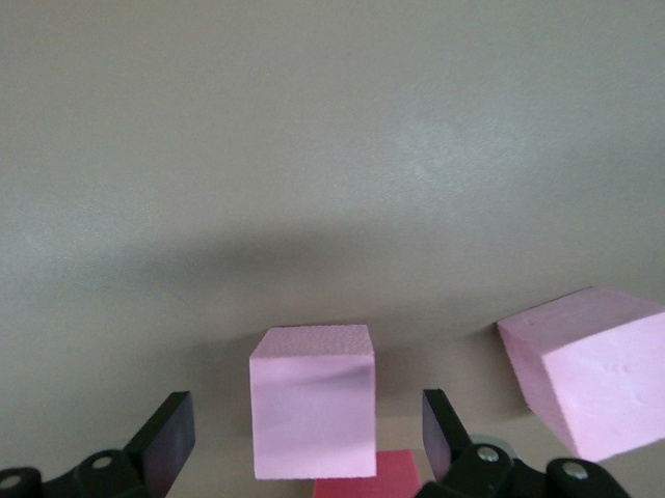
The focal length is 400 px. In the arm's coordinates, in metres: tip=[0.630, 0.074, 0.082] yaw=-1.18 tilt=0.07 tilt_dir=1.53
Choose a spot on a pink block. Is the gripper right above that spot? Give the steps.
Pink block: pixel (312, 400)
Spot straight below the gripper: (315, 371)
Gap right in the image: about -0.001 m
Gap up in the image: about -0.014 m
Image right, in the arm's axes = (cos(yaw), sin(yaw)) = (cos(-1.18), sin(-1.18)) = (0.381, -0.925)
Image up, in the arm's axes = (-sin(yaw), cos(yaw)) = (0.925, 0.381)
Move = gap right * image right + gap up * image up = -0.001 * (0.381, -0.925) + (-0.014) * (0.925, 0.381) = (-0.013, -0.004) m
Goal = tip + move = (0.630, 0.074) + (-0.013, -0.004) = (0.617, 0.070) m
Length of the move = sqrt((-0.013)^2 + (-0.004)^2) = 0.014 m
Lined up (within 0.02 m)? 0.014 < 0.02, so yes
